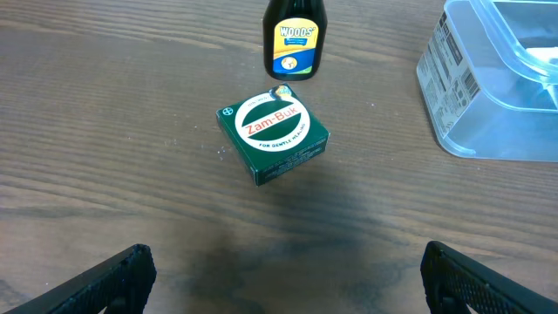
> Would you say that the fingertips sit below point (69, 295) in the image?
no
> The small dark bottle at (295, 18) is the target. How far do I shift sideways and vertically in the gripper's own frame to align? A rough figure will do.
right: 1 cm, up: 7 cm
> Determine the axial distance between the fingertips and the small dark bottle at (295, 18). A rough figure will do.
~17 cm
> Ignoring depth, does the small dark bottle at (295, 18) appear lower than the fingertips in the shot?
no
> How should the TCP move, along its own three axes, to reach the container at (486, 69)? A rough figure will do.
right: 14 cm, up: 4 cm, forward: 12 cm
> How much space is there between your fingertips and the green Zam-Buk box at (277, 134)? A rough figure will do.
~12 cm
